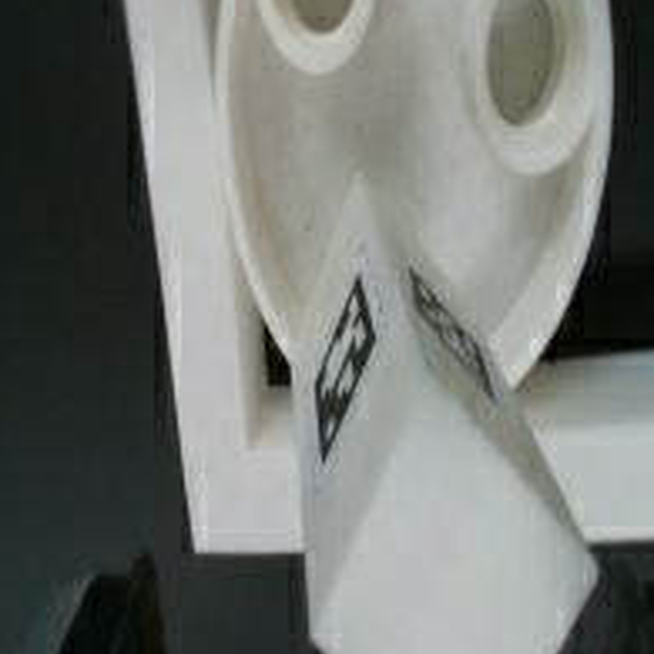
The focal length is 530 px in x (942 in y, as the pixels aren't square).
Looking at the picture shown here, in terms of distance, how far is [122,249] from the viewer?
18.3cm

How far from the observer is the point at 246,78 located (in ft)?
0.512

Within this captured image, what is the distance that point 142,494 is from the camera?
20.0 cm

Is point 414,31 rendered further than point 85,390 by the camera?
No

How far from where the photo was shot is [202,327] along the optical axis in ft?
0.508

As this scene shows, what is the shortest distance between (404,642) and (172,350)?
0.092 meters

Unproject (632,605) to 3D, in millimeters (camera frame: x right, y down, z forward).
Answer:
(45, 23, 76)

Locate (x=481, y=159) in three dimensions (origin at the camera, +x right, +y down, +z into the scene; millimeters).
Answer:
(46, -28, 158)

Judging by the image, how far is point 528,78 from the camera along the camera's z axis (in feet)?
0.503

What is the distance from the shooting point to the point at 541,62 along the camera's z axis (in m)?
0.152

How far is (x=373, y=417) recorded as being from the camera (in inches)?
3.78

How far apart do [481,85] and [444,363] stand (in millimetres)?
59

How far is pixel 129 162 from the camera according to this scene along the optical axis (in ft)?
0.583

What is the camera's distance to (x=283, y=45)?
0.454 ft

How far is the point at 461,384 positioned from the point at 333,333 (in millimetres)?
40

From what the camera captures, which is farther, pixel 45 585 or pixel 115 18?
pixel 45 585

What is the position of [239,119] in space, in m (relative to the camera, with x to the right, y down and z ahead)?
(-0.025, -0.033, 0.152)

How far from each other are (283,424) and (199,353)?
29mm

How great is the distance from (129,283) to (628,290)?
16.6cm

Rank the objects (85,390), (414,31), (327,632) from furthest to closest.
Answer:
(85,390), (414,31), (327,632)

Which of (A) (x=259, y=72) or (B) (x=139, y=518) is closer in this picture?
(A) (x=259, y=72)

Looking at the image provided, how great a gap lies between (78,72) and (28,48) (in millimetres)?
17

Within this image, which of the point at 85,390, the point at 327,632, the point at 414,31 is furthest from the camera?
the point at 85,390
